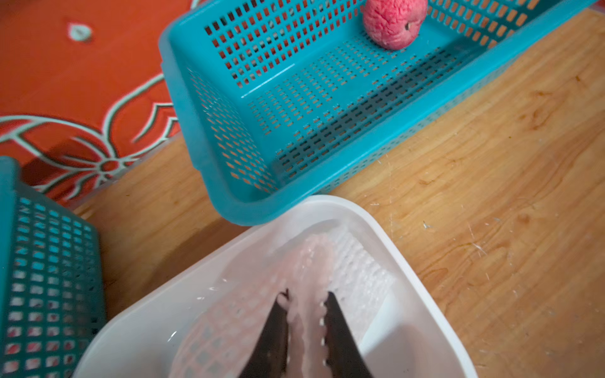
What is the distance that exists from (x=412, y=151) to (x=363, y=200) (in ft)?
0.248

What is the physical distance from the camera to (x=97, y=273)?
0.239m

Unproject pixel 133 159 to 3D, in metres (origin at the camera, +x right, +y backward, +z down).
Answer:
(-0.276, -0.337, -0.034)

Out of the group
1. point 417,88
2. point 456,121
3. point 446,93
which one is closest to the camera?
point 446,93

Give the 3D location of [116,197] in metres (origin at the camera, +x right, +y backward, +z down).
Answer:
(-0.264, -0.294, 0.019)

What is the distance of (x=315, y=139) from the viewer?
25.9cm

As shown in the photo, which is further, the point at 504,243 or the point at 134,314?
the point at 504,243

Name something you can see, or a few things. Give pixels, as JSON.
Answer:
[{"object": "foam net", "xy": [307, 261]}]

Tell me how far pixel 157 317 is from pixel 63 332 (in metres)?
0.081

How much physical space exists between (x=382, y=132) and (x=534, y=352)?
0.611 ft

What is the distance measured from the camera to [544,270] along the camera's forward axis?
16.8 cm

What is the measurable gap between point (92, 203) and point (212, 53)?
25.9cm

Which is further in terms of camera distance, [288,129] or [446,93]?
[288,129]

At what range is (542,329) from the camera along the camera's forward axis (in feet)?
0.509

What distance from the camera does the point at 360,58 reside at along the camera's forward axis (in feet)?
0.983

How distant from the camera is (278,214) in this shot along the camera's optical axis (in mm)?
124

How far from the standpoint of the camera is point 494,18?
9.19 inches

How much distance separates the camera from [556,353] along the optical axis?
149 millimetres
